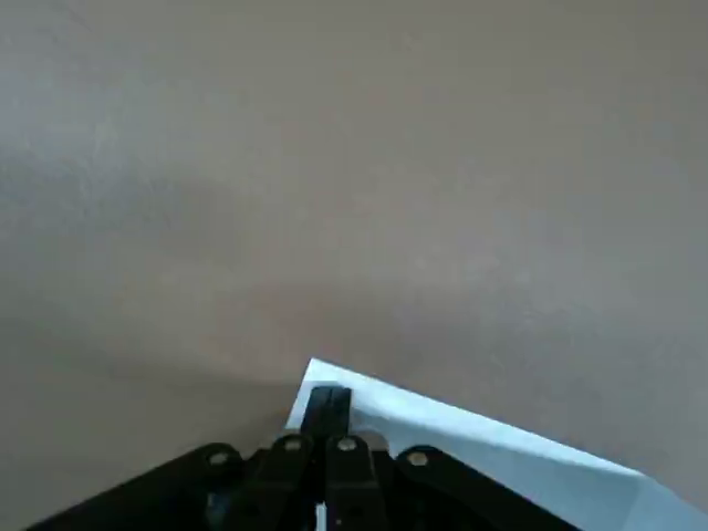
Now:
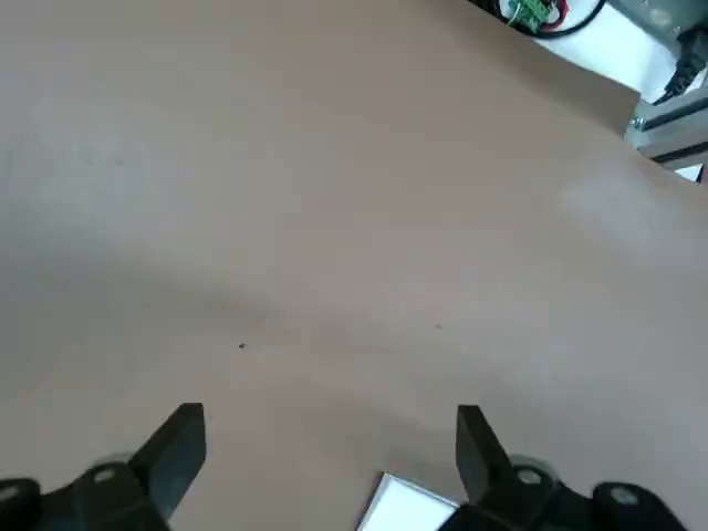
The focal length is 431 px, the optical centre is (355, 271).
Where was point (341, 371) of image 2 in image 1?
[196, 162]
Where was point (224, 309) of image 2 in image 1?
out of view
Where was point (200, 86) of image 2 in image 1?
out of view
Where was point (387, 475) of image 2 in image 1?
[317, 364]
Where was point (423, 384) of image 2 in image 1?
[368, 180]
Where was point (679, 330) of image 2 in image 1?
out of view
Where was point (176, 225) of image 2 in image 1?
out of view
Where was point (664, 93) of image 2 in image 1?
out of view
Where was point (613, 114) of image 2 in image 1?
out of view
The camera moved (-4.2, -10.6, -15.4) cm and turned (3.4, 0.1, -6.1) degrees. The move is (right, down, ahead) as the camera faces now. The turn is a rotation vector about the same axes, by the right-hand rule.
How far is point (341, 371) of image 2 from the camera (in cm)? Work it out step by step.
Match in image 1: (196, 162)
Lens distortion: small
Corrected for the turn = (196, 162) rotated by (-3.4, -0.1, 6.1) degrees = (208, 173)
Parallax in y = 173 - 371 = -198 px
Pixels from centre = 173 - 271 = -98 px
Depth = (focal length · move down - pixels from centre · move ahead) / parallax = (431 · (-10.6) - (-98) · (-15.4)) / (-198) = (-4568.6 - 1509.2) / (-198) = -6077.8 / (-198) = 30.7 cm
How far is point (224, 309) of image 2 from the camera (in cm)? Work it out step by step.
Match in image 1: out of view, so can't triangulate
Estimated depth ≈ 29.4 cm
